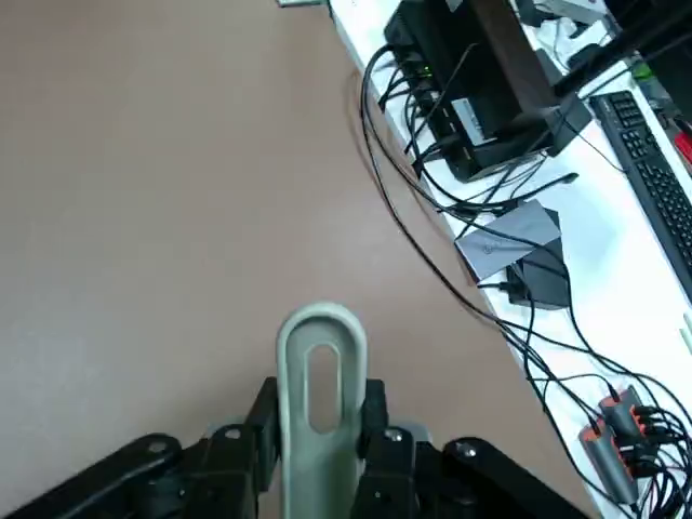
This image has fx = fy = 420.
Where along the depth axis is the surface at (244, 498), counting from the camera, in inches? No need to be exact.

4 in

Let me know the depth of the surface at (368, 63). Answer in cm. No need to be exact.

57 cm

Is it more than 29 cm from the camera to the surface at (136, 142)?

Yes

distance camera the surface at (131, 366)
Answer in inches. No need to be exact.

14 in

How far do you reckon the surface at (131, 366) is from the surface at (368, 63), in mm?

472 mm

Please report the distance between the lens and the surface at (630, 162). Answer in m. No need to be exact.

0.80 m

